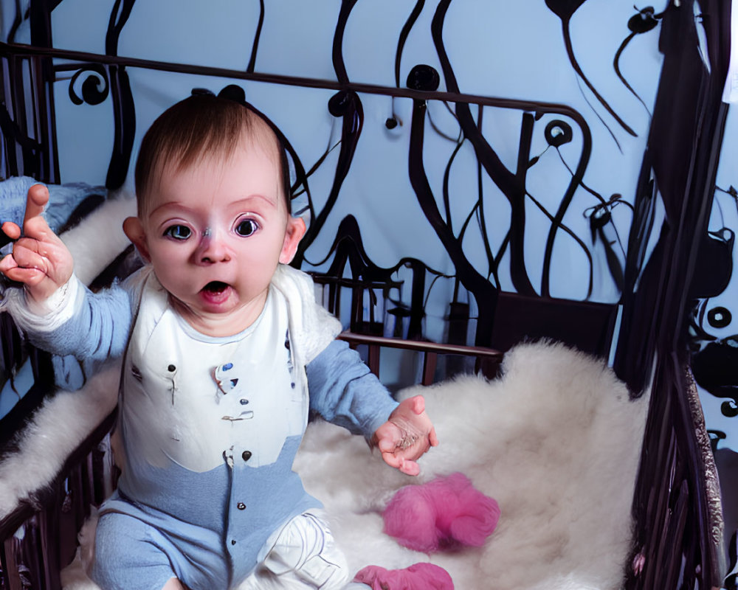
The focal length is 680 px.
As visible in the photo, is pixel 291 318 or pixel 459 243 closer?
pixel 291 318

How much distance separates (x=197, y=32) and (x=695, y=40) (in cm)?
49

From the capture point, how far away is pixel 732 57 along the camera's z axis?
617 mm

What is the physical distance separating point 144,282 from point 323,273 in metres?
0.22

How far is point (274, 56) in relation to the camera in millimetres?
682

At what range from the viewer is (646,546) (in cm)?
66

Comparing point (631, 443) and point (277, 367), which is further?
point (631, 443)

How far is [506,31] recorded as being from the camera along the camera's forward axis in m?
0.68

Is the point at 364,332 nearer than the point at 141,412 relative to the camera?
No

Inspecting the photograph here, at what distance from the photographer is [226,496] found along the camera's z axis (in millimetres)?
623

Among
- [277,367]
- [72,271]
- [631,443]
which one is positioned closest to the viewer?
[72,271]

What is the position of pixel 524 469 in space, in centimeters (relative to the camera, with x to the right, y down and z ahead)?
(18, 20, 77)

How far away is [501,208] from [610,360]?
221 millimetres

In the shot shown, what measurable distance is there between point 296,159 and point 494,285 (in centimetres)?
27

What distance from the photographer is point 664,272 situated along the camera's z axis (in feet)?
2.42

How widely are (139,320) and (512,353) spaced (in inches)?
16.8

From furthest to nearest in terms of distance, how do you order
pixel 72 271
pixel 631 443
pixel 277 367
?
1. pixel 631 443
2. pixel 277 367
3. pixel 72 271

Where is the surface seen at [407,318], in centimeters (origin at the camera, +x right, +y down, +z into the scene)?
(4, 3, 80)

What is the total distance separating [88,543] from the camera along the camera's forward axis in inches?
25.3

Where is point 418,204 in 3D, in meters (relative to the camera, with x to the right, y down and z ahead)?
(0.05, -0.10, 0.75)

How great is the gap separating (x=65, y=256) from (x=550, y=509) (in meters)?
0.55

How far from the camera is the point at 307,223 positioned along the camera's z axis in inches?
29.4

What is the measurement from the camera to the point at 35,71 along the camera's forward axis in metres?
0.68
